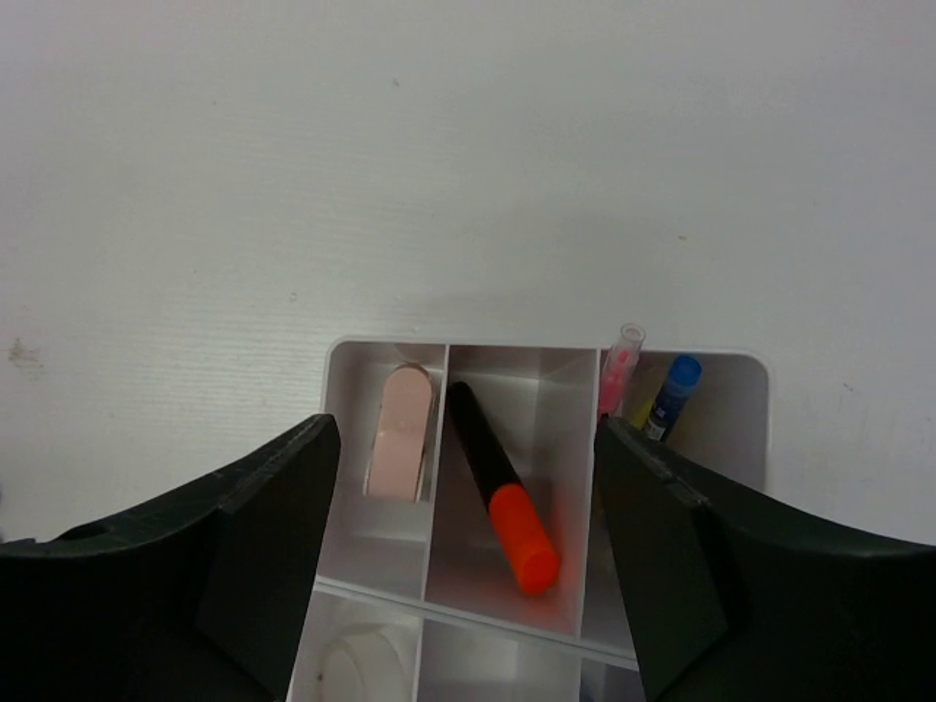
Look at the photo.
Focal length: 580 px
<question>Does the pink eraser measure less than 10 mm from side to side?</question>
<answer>No.</answer>
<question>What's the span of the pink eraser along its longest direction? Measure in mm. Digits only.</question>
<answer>60</answer>
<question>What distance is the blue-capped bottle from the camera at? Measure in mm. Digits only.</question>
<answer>185</answer>
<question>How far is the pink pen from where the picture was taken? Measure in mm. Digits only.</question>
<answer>181</answer>
